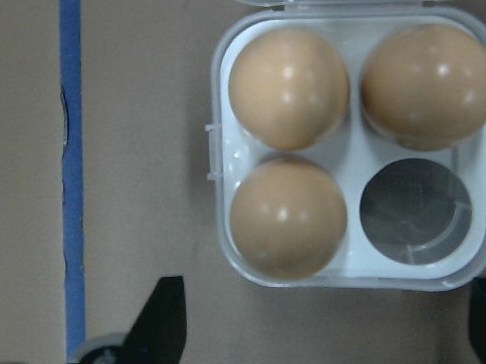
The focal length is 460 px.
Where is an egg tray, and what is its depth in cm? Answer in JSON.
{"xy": [354, 153], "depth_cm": 17.4}
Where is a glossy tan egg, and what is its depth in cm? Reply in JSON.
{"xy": [431, 77], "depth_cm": 13.8}
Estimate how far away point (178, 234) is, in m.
0.211
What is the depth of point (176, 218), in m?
0.210
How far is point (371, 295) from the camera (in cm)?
20.6
